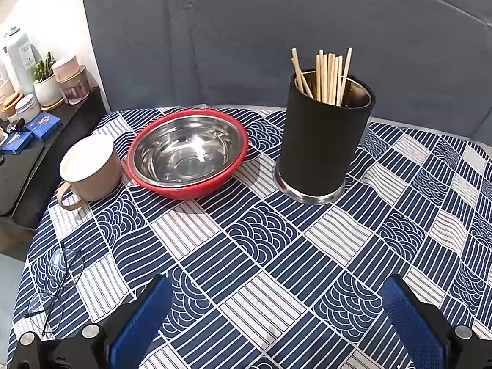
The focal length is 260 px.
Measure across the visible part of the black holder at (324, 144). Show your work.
Real size ~ 9.8 cm
Edges: (283, 131), (357, 144)
Apparent size = sqrt((357 - 283)**2 + (144 - 131)**2) = 75 px
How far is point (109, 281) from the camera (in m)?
0.278
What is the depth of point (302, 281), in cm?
31.1
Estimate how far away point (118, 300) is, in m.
0.266
